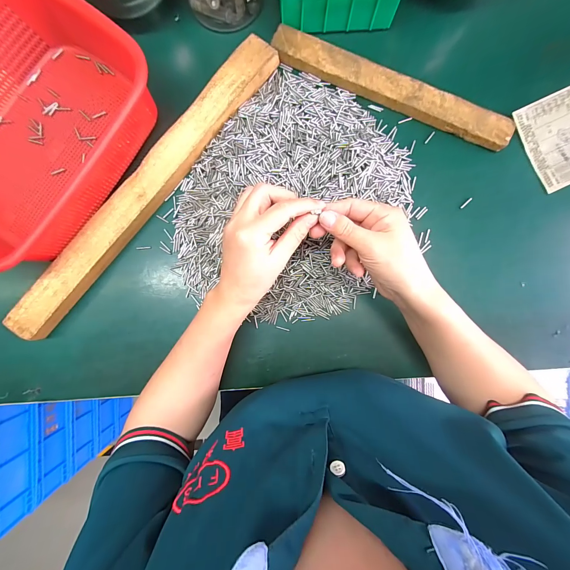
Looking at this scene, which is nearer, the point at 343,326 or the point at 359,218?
the point at 359,218

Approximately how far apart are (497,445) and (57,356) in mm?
461

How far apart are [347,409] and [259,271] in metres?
0.145

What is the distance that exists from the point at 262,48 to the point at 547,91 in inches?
13.95

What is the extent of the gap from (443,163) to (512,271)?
6.18 inches

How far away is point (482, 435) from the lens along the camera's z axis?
0.648 feet

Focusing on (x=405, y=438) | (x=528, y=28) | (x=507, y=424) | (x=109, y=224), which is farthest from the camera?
(x=528, y=28)

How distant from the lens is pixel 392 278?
0.244m

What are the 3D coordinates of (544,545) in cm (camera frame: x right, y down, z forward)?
(13.3, 13.3, 13.8)

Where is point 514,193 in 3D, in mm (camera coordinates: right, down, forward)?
(282, -112, 332)

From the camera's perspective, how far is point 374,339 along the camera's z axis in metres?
0.339

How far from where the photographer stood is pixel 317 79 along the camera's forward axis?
34.1 cm

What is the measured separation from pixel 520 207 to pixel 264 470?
404 millimetres

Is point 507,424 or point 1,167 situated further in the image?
point 1,167

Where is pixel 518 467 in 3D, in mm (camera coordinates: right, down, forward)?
(150, 117, 173)

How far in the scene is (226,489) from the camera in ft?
0.633

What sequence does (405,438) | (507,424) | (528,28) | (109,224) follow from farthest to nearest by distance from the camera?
1. (528,28)
2. (109,224)
3. (507,424)
4. (405,438)

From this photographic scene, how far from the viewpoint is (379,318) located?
34.0 centimetres

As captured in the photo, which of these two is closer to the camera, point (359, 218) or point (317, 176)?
point (359, 218)

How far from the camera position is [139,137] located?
329mm

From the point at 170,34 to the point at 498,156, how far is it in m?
0.451

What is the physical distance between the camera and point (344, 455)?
20.2 centimetres

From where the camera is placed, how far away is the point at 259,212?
242mm
